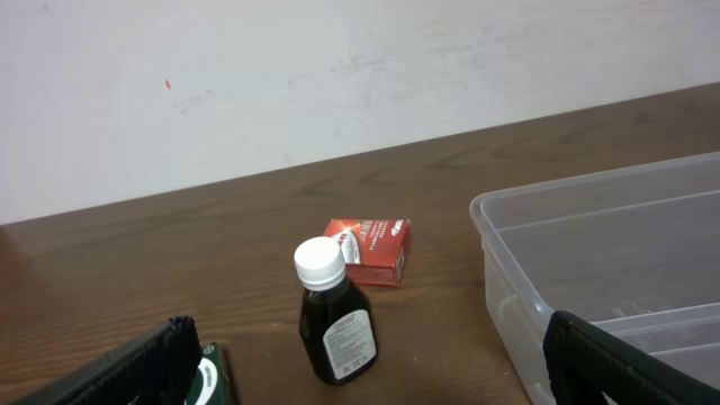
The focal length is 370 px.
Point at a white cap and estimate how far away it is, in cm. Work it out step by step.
Position in the image: (318, 254)
Edge pixels: (311, 238), (328, 288)
Size in the image = sqrt((328 - 311)^2 + (288 - 238)^2) = 53 px
Actual size: about 3.3 cm
Distance from the camera = focal length * actual size / size in the image = 370 * 3.3 / 53 = 23.0 cm
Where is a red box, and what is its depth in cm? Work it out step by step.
Position in the image: (374, 240)
Edge pixels: (367, 219), (367, 284)
Size in the image = 284 - 219 = 65 px
Actual size: about 6.6 cm
Distance from the camera = focal length * actual size / size in the image = 370 * 6.6 / 65 = 37.6 cm
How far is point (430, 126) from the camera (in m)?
0.60
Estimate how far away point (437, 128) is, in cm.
60.5
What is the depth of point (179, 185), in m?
0.60
